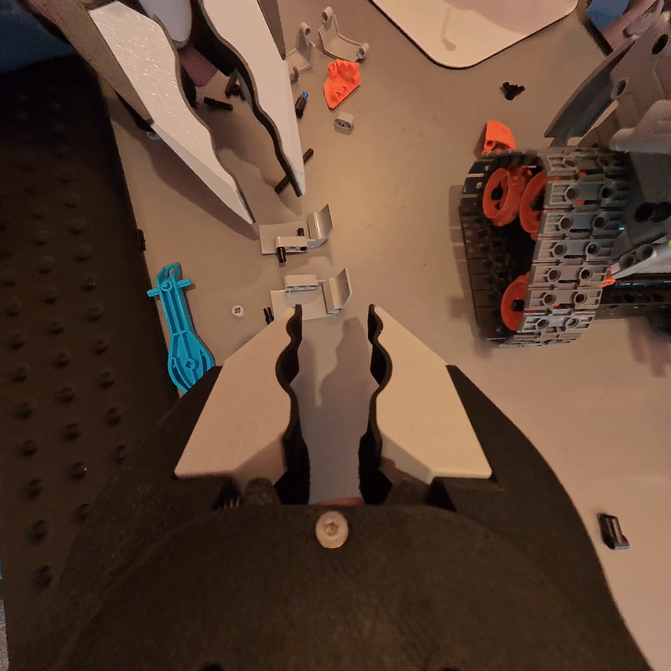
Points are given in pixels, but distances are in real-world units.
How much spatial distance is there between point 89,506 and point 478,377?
9.18 inches

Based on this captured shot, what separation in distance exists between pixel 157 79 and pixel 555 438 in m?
0.292

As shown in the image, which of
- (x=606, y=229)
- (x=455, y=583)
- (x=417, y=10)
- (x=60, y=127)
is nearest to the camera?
(x=455, y=583)

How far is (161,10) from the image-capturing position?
0.466ft

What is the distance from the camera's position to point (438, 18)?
26.1cm

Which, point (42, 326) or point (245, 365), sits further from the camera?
point (42, 326)

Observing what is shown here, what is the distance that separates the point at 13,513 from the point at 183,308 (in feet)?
0.442

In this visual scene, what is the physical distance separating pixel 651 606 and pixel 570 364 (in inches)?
5.20

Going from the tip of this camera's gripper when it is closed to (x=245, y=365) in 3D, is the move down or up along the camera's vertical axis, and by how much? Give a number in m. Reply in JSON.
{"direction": "down", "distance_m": 0.025}

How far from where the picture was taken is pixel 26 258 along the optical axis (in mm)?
182

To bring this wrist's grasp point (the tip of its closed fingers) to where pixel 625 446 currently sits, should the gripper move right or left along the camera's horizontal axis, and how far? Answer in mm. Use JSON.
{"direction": "right", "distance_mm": 177}

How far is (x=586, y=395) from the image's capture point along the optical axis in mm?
180

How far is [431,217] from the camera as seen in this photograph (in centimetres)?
21.3

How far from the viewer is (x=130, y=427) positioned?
0.157 meters

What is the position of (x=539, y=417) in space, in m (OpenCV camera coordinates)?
(0.128, 0.051, 0.177)

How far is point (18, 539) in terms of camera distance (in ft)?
0.470

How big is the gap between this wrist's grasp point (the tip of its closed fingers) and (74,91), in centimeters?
27.8

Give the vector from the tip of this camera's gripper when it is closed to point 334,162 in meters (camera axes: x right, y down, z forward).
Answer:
(-0.002, -0.124, 0.074)

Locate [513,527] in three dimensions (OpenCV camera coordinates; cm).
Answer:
(3.4, 3.6, 5.4)

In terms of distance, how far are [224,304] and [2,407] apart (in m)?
0.133

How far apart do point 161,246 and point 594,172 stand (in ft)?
0.854

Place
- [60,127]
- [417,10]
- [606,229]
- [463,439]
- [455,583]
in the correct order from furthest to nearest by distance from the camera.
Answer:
1. [417,10]
2. [60,127]
3. [606,229]
4. [463,439]
5. [455,583]

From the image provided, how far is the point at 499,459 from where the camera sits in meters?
0.065

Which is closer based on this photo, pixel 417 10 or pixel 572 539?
pixel 572 539

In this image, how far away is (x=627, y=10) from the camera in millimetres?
231

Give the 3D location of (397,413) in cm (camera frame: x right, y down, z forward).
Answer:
(1.7, 2.1, 7.6)

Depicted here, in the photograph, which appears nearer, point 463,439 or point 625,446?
point 463,439
